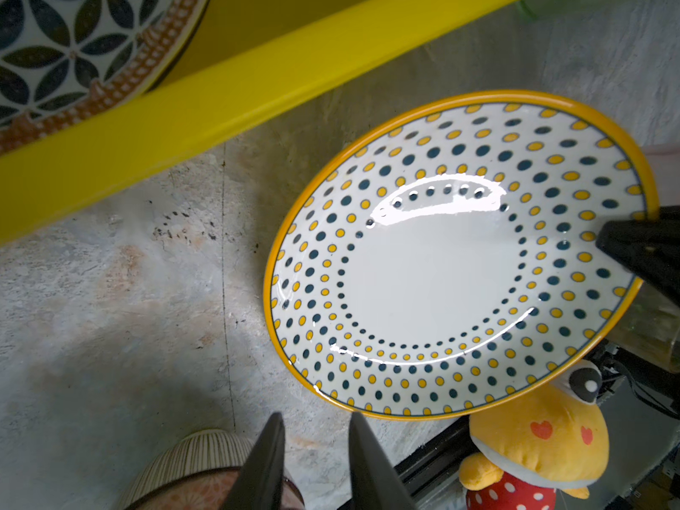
Q: am i right that the point at (17,376) is further from camera than the point at (634,476)
Format: JSON
A: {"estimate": false}
Q: am i right that the point at (214,214) is further from camera than the point at (265,341)
Format: JSON
A: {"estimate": false}
Q: am i right that the point at (471,335) is further from camera than the point at (49,106)
Format: JSON
A: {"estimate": true}
Q: I'm checking: the point at (380,312) further than 100 mm from the camera? Format: JSON
A: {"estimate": true}
Q: How far is the point at (214,214) away from the point at (17,376), in millimetres? Format: JSON
A: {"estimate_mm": 128}
Q: how far between the point at (49,106) and the point at (471,335)
In millimetres, please. Format: JSON
A: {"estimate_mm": 260}
